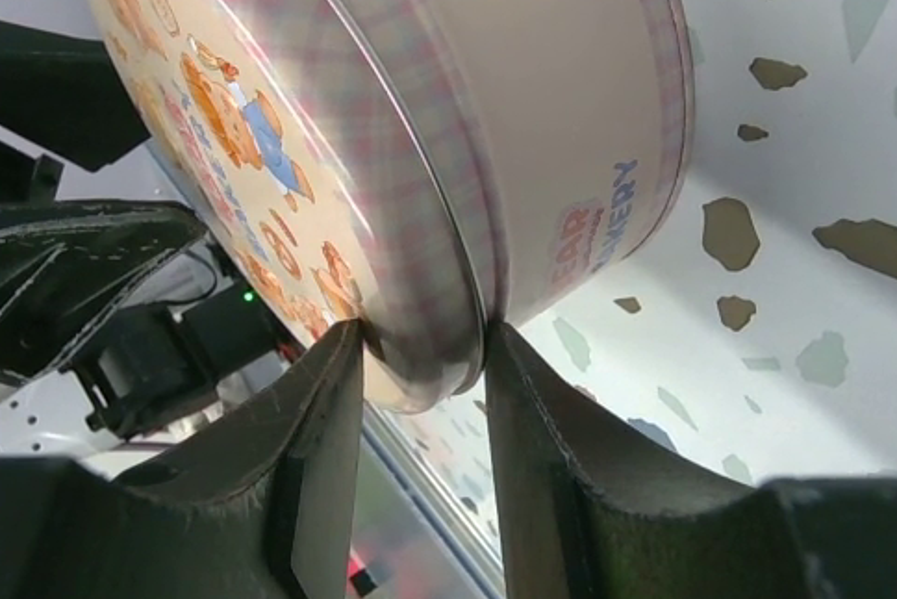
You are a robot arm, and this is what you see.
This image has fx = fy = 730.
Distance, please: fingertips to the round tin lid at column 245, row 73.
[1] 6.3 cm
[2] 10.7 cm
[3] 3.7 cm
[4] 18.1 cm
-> [1] 6.3 cm
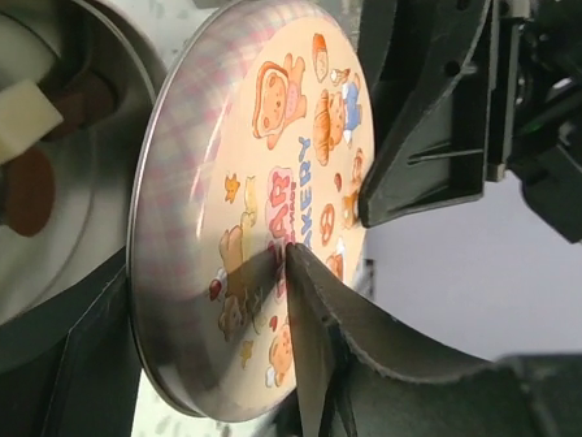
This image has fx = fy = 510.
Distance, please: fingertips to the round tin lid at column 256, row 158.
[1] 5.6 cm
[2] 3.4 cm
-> [2] 3.4 cm
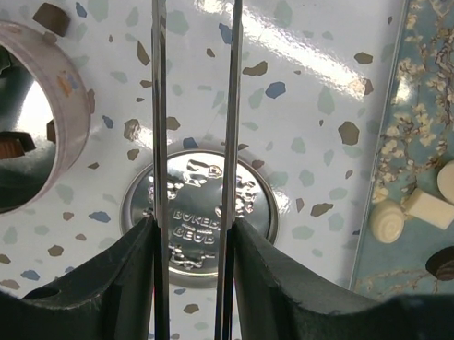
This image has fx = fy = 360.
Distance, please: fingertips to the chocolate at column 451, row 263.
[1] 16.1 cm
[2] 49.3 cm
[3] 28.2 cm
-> [3] 28.2 cm
